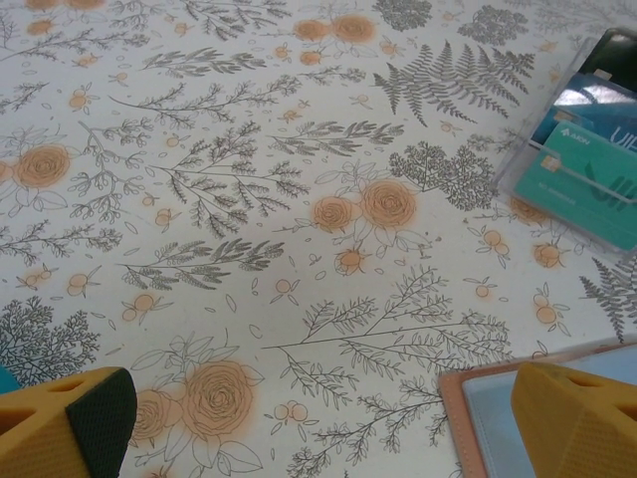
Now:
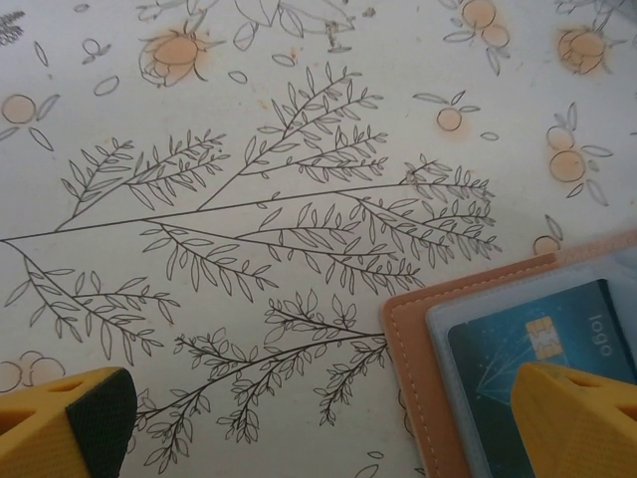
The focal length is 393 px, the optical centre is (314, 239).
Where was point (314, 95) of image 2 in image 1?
[415, 279]
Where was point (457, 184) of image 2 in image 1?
[489, 324]
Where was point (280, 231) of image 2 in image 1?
[403, 346]
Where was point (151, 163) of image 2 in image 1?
[342, 312]
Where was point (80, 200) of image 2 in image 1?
[311, 329]
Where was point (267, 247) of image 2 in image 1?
[398, 353]
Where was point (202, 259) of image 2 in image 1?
[368, 358]
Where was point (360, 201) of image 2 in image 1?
[441, 332]
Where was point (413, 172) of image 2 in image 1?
[466, 318]
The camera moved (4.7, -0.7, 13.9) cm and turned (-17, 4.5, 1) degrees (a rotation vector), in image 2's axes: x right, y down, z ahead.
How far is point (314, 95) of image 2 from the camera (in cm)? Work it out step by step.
In image 1: (415, 279)
Lens distortion: small
Corrected for the turn = (415, 279) rotated by (17, -4.5, -1) degrees = (383, 160)
Shift in x = 383 − 314 = 69 px
Pixels from centre = 383 − 314 = 69 px
Depth = (focal length × move right − pixels from centre × move ahead) / shift = (393 × 4.7 − 69 × 13.9) / 69 = (1847.1 − 959.1) / 69 = 888 / 69 = 12.9 cm
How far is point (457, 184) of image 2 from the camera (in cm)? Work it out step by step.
In image 1: (489, 324)
Lens distortion: small
Corrected for the turn = (489, 324) rotated by (17, -4.5, -1) degrees = (451, 203)
Shift in y = 203 − 184 = 19 px
Pixels from centre = 203 − 239 = -36 px
Depth = (focal length × move down − pixels from centre × move ahead) / shift = (393 × (-0.7) − (-36) × 13.9) / 19 = (-275.1 − (-500.4)) / 19 = 225.3 / 19 = 11.9 cm
